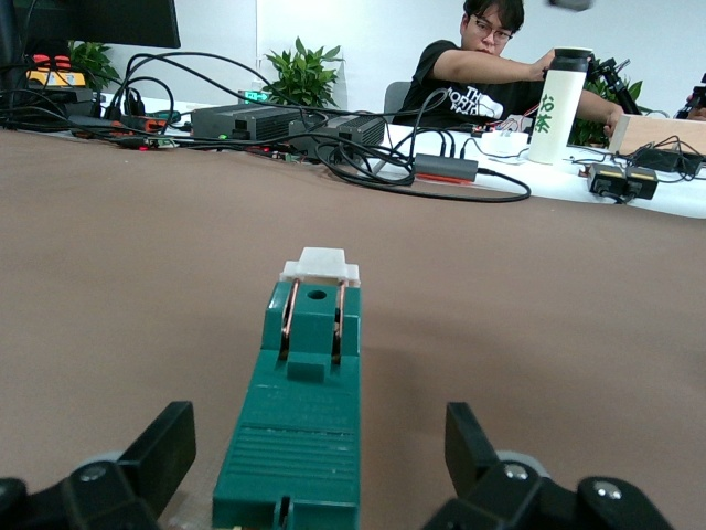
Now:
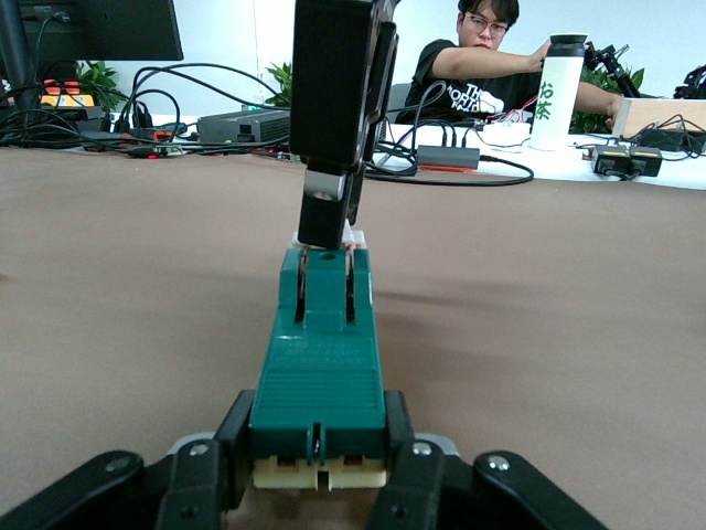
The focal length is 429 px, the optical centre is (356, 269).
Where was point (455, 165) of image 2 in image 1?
[452, 175]
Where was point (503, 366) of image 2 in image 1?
[493, 416]
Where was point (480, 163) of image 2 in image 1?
[477, 176]
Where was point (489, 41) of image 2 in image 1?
[492, 47]
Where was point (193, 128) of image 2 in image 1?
[187, 118]
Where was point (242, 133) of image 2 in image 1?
[237, 128]
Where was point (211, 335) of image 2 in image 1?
[192, 365]
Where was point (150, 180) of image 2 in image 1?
[139, 176]
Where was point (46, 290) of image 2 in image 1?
[20, 303]
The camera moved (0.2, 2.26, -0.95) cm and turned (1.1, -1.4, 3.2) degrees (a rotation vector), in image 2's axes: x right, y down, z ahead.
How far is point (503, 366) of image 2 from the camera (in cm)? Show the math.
Match in image 1: (493, 416)
Lens distortion: small
With the camera's turn undone = (493, 416) rotated by (-1.1, 1.4, -3.2) degrees = (514, 418)
Disparity in y = 418 - 366 = 52 px
Pixels from centre = 418 - 269 = 149 px
Depth = (focal length * move down - pixels from centre * move ahead) / disparity = (429 * 2.26 - 149 * (-0.95)) / 52 = (969.54 - (-141.55)) / 52 = 1111.09 / 52 = 21.4 cm
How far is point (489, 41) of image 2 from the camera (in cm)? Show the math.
Match in image 1: (492, 47)
Lens distortion: small
With the camera's turn undone = (492, 47) rotated by (-1.1, 1.4, -3.2) degrees = (490, 48)
Disparity in y = 48 - 41 = 7 px, too small to triangulate
Depth ~ 140.2 cm
